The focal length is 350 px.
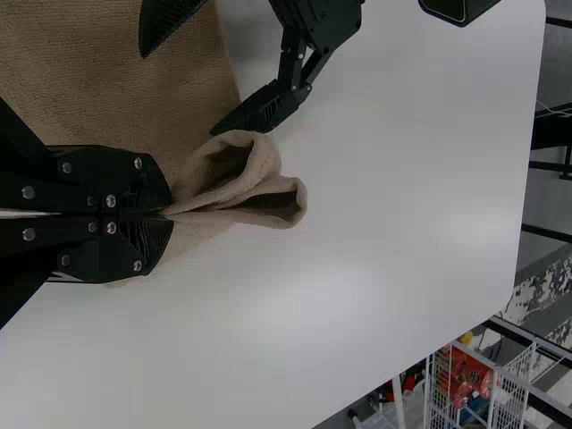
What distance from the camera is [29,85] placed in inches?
10.20

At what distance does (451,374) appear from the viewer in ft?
4.59

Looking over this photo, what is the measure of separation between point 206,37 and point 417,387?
2129 mm

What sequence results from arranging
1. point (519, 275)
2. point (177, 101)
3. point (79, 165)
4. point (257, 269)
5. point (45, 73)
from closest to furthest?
point (79, 165) → point (45, 73) → point (177, 101) → point (257, 269) → point (519, 275)

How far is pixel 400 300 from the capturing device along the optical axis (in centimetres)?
55.6

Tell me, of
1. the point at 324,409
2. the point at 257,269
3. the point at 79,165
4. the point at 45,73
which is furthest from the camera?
the point at 324,409

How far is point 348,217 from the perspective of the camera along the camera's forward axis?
46.3 cm

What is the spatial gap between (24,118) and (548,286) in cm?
361.0

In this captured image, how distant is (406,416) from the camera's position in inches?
74.73

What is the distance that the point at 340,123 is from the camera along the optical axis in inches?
16.68

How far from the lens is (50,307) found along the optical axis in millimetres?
304

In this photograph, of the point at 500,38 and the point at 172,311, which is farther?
the point at 500,38

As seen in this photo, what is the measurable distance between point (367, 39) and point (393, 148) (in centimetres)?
14.3

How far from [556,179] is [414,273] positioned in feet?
8.92

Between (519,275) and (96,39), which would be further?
(519,275)

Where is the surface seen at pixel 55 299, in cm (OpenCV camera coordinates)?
(-20.5, 7.7, 30.5)

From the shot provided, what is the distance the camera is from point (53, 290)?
30.3 centimetres

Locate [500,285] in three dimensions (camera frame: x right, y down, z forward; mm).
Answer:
(427, 149, 710)

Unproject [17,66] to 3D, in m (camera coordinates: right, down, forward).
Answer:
(-0.198, -0.106, 0.253)

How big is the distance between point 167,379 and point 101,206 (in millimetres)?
314

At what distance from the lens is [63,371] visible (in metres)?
0.32

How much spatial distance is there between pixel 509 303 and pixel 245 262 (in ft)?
9.50

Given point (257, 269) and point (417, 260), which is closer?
point (257, 269)
